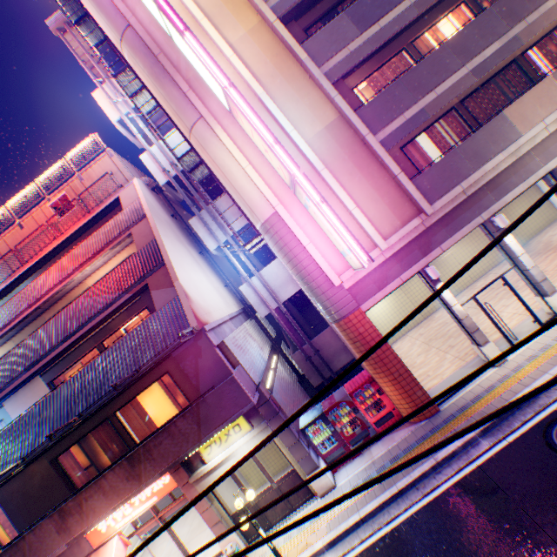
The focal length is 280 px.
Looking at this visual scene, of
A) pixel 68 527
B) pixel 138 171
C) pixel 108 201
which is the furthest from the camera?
pixel 138 171

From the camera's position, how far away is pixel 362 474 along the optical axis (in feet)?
31.1

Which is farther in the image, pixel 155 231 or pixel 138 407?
pixel 155 231

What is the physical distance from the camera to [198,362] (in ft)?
30.8

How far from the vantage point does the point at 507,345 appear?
1018 cm

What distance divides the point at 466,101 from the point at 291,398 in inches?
580

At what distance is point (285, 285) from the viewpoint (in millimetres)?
15031

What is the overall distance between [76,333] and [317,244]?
35.0 feet

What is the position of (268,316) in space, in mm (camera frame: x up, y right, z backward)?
(-2984, -789, -21953)

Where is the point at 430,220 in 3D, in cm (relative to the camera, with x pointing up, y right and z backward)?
(202, 531, -973)

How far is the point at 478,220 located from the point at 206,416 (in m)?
11.5

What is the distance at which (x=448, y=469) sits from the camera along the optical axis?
7.80 meters

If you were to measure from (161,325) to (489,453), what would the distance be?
417 inches

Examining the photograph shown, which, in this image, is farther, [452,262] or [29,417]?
[452,262]

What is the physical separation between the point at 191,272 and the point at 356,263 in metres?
7.50

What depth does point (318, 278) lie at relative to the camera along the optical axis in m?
9.98

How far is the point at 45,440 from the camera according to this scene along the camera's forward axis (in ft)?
31.6

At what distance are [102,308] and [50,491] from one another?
23.6ft

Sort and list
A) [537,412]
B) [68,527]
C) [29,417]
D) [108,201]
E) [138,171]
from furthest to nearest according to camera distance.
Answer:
[138,171], [108,201], [29,417], [68,527], [537,412]

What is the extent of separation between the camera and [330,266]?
996 centimetres

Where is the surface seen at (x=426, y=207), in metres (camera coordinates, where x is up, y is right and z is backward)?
(2.42, 5.07, -9.52)

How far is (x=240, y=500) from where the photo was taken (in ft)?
29.5

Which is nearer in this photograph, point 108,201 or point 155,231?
point 155,231
